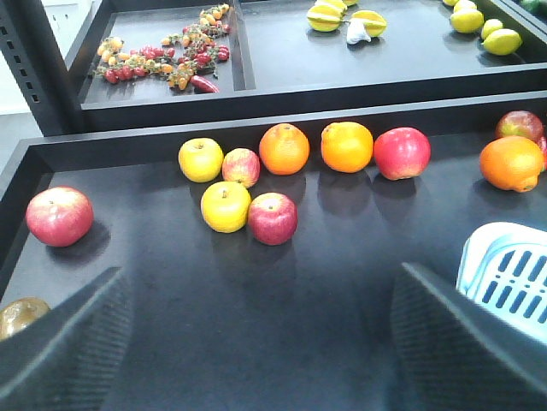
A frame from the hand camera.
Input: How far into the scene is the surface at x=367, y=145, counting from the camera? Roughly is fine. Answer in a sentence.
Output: I'd estimate 73 centimetres.
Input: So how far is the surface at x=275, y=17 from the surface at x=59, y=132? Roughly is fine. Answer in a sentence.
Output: It's about 78 centimetres.
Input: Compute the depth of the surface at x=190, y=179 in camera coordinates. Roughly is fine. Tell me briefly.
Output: Close to 76 centimetres.
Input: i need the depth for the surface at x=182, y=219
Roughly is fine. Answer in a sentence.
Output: It's about 71 centimetres away.
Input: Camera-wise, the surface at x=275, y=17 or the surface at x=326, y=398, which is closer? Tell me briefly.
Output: The surface at x=326, y=398, I think.
